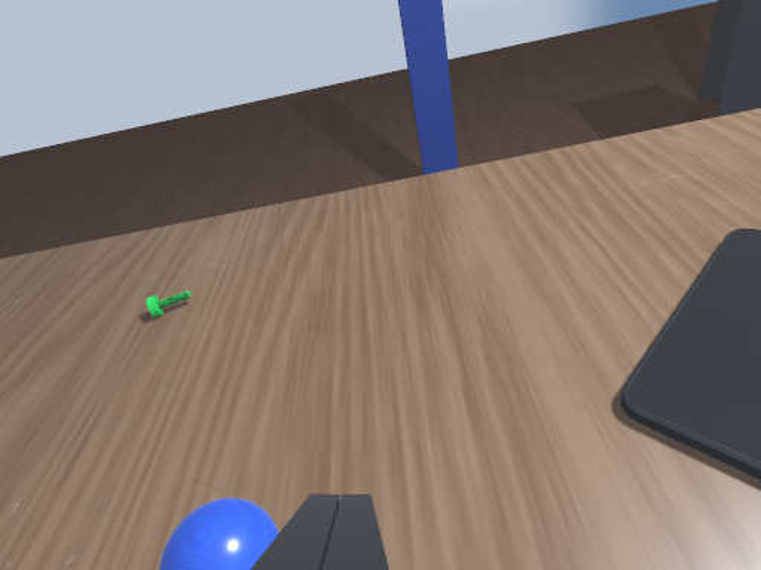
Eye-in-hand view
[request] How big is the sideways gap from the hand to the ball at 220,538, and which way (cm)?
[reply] left: 4.0
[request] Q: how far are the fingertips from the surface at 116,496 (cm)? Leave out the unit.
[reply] 15.0
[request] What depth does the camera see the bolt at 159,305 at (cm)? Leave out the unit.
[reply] 32.1
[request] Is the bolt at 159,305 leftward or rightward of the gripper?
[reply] left
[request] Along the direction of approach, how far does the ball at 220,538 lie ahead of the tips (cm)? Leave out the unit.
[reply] 2.7
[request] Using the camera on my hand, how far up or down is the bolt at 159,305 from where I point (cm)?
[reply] up: 4.2
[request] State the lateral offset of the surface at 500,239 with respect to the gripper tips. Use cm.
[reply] right: 9.2
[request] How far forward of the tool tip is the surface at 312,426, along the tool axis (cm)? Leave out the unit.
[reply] 10.4
